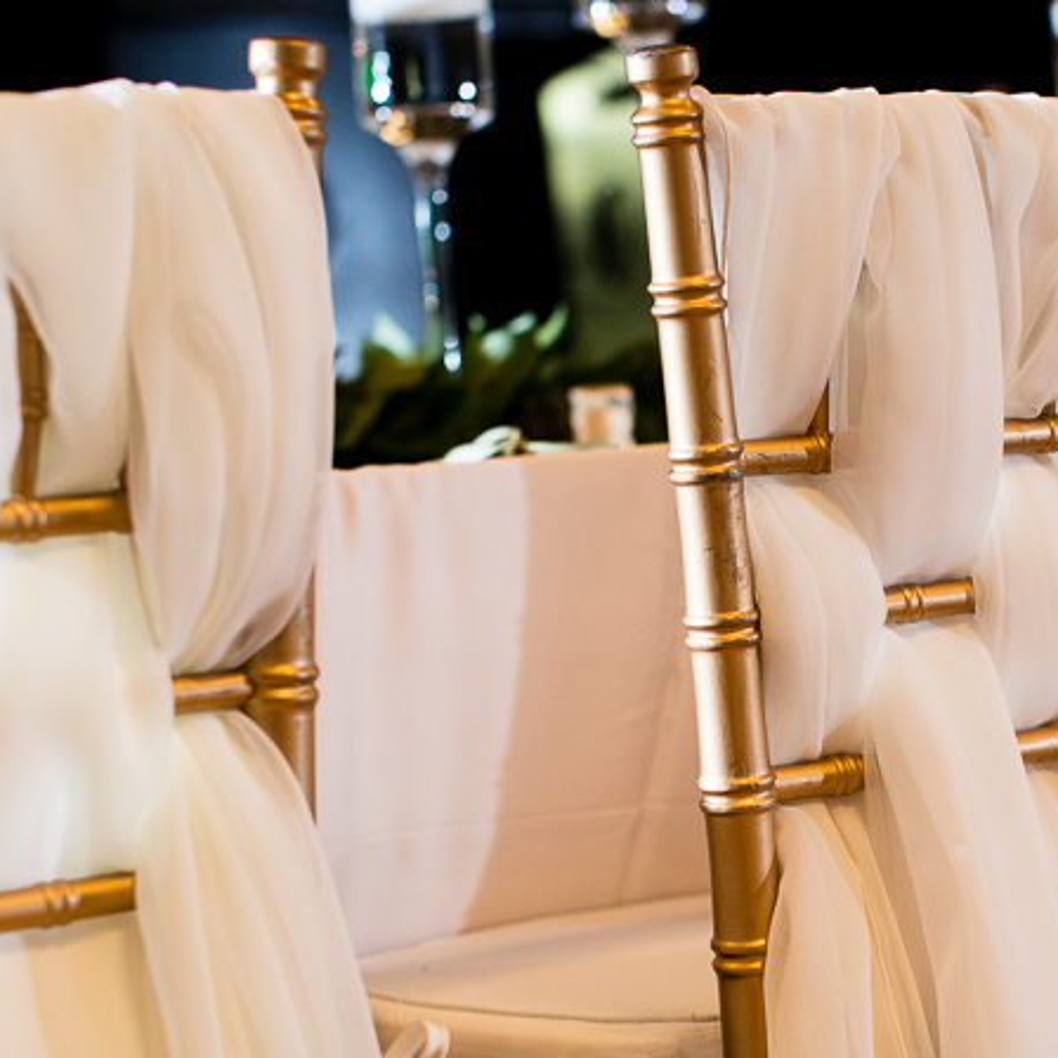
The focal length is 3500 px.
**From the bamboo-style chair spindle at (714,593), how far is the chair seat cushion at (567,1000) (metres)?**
From the bamboo-style chair spindle at (714,593) to the chair seat cushion at (567,1000) it is 0.24 metres.

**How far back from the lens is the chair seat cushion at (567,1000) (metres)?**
The depth of the chair seat cushion at (567,1000) is 1.65 metres.

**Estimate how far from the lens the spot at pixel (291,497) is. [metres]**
The scene depth at the spot at pixel (291,497) is 1.43 metres.

